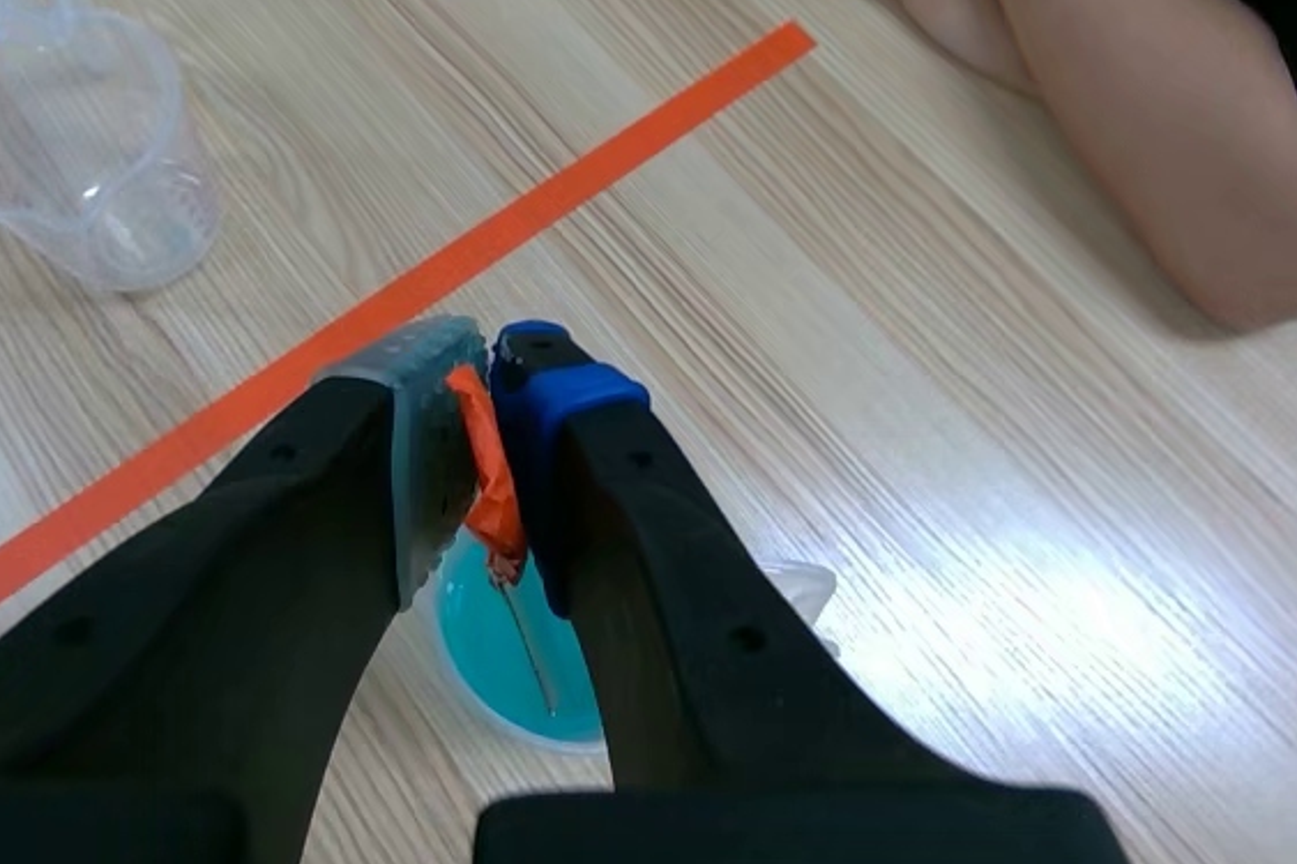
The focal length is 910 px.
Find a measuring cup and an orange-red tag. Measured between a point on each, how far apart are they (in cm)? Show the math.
Measuring cup: at (58, 132), depth ≈ 39.4 cm
Orange-red tag: at (498, 528), depth ≈ 10.6 cm
Offset in the image plane ≈ 24.6 cm
Depth offset = 39.4 − 10.6 = 28.8 cm
Distance = √(offset in the image plane² + depth offset²) = √(24.6² + 28.8²) = 37.9 cm
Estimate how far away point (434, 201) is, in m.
0.418
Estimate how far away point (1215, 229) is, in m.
0.368
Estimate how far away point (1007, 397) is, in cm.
38.8
